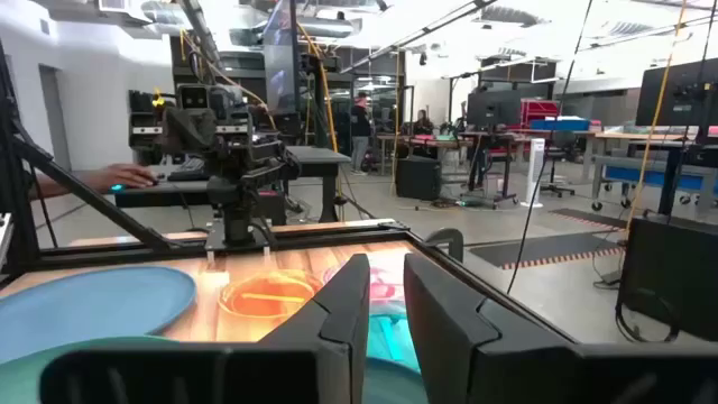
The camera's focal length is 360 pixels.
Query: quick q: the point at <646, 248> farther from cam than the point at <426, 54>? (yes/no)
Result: no
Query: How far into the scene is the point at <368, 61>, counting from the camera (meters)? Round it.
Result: 5.3 m
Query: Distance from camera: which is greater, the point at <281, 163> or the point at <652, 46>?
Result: the point at <652, 46>
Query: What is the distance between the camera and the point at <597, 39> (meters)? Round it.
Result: 5.0 m
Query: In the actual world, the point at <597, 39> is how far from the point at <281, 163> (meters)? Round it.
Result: 5.8 m
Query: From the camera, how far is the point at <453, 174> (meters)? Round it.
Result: 5.0 m
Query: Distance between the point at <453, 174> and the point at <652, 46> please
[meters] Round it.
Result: 3.1 m
